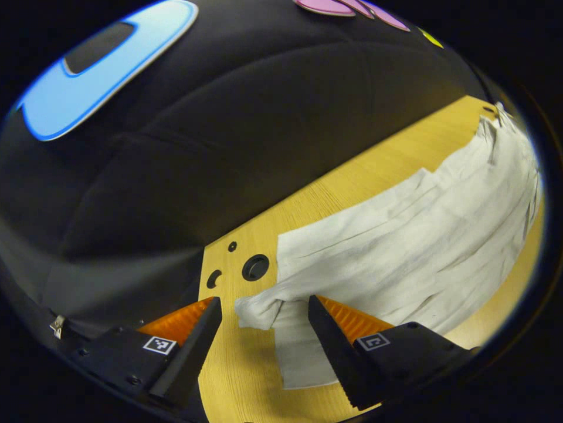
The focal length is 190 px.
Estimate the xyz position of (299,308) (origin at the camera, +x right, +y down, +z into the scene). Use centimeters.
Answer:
(2.5, 13.4, 20.2)

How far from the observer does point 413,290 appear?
0.144 m

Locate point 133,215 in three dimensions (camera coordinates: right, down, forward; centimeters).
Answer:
(-26.1, 0.6, 25.7)

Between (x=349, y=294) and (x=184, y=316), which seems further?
(x=349, y=294)

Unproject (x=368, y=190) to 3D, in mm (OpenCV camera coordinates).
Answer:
(147, -41, 291)

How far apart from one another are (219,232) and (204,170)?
18.7 cm

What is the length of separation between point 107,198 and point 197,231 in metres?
0.203

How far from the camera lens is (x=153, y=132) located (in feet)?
0.578

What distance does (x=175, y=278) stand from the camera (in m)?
0.400

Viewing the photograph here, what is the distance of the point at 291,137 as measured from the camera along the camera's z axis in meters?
0.267

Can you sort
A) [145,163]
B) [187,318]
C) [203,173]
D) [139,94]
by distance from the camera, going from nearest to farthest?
[187,318], [139,94], [145,163], [203,173]

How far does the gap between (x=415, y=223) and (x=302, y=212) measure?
0.196 meters

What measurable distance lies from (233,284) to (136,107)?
0.337 meters

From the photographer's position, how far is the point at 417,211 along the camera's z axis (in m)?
0.205

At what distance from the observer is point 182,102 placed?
16.4 centimetres

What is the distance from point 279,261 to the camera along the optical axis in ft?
0.910

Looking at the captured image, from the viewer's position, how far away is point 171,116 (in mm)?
172

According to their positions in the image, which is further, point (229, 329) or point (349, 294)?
point (229, 329)

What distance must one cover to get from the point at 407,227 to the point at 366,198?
0.097 m

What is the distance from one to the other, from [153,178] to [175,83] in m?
0.160

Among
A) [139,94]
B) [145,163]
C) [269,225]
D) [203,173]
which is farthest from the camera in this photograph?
[269,225]

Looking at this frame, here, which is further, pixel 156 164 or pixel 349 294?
pixel 156 164

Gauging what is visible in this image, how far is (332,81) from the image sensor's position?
0.202 meters
